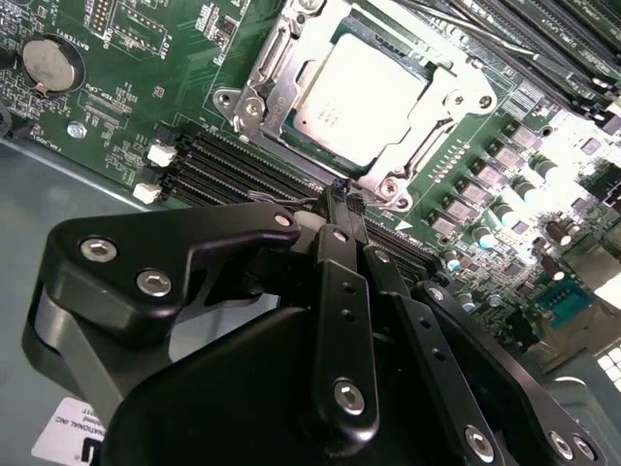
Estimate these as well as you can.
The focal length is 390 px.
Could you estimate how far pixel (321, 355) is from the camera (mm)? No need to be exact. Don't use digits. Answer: Sixty-nine millimetres
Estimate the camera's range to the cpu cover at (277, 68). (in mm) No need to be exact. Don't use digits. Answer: One hundred forty-nine millimetres
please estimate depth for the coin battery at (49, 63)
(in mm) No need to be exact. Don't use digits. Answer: One hundred fifty-one millimetres
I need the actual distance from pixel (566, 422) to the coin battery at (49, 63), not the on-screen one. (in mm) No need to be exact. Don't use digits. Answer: Two hundred six millimetres
